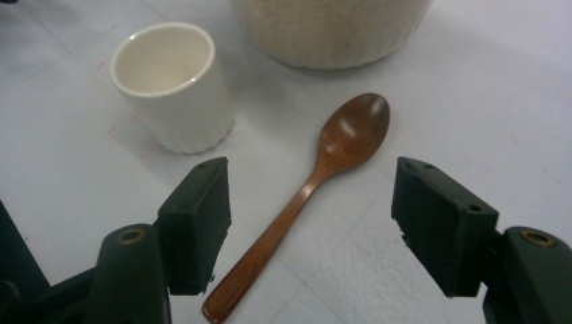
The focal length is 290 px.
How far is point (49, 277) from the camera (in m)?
0.185
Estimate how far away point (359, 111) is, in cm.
20.9
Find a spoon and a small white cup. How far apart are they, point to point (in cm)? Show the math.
Spoon: at (354, 131), depth ≈ 20.6 cm
Small white cup: at (167, 77), depth ≈ 21.6 cm
Difference across the image ≈ 14.1 cm
Depth difference = 21.6 - 20.6 = 1.0 cm
Total distance = √(difference across the image² + depth difference²) = √(14.1² + 1.0²) = 14.1 cm
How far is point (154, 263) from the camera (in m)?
0.058
